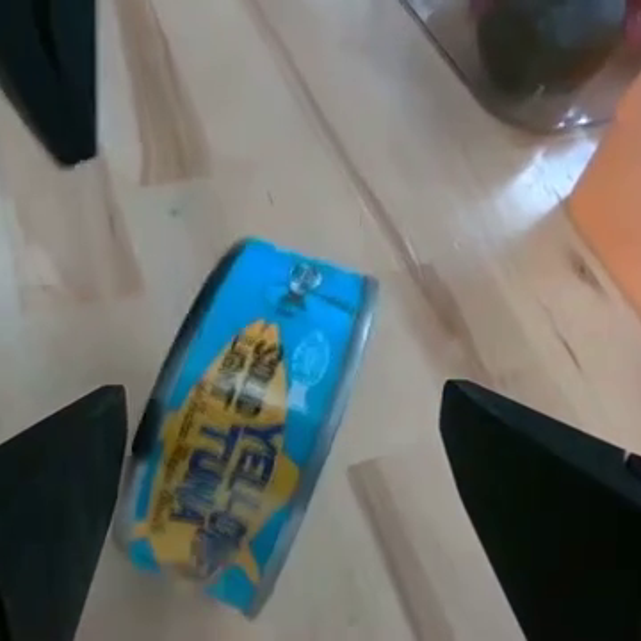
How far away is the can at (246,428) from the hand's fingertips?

Around 1.2 cm.

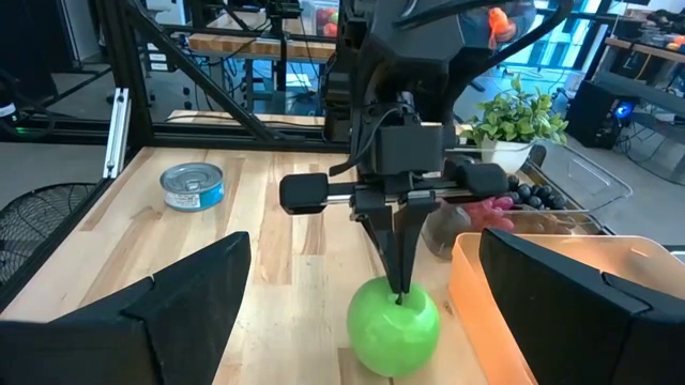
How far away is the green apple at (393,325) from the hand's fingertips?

Around 20.0 cm.

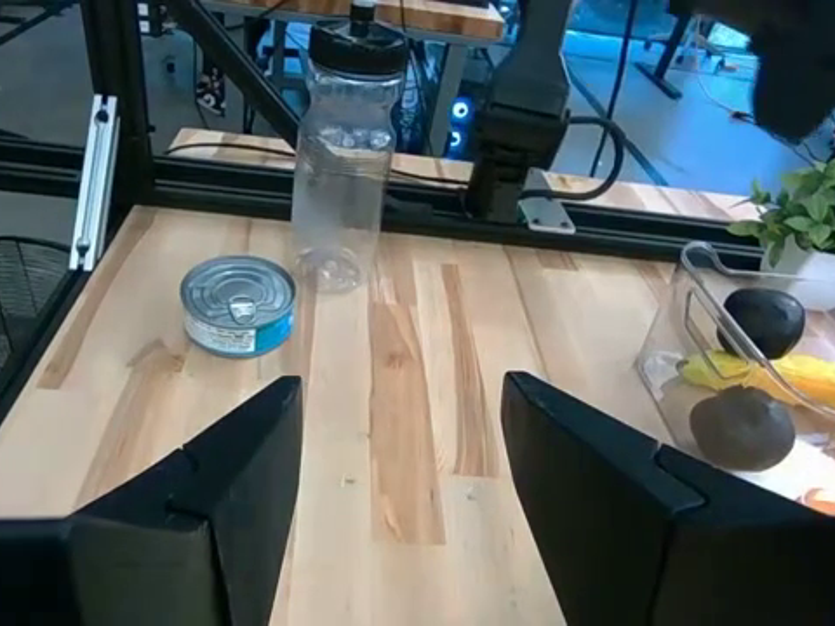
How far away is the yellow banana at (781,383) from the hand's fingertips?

Around 33.1 cm.

